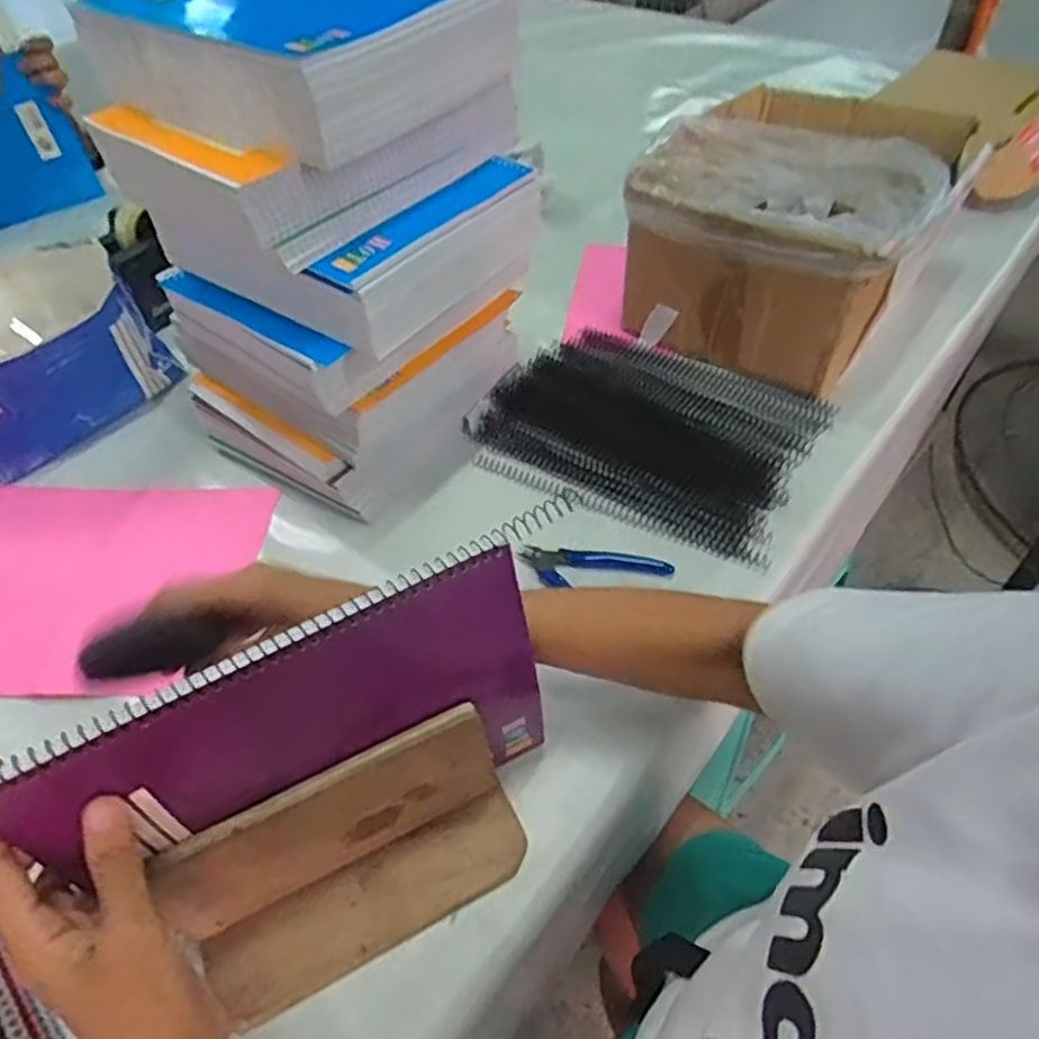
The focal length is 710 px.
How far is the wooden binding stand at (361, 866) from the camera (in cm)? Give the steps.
Endpoints: (180, 937), (499, 780)
True size ~ 20.0 cm
Apparent size = sqrt((499 - 180)**2 + (937 - 780)**2) = 356 px
Distance from the camera = focal length * true size / apparent size = 710 * 20.0 / 356 = 39.9 cm
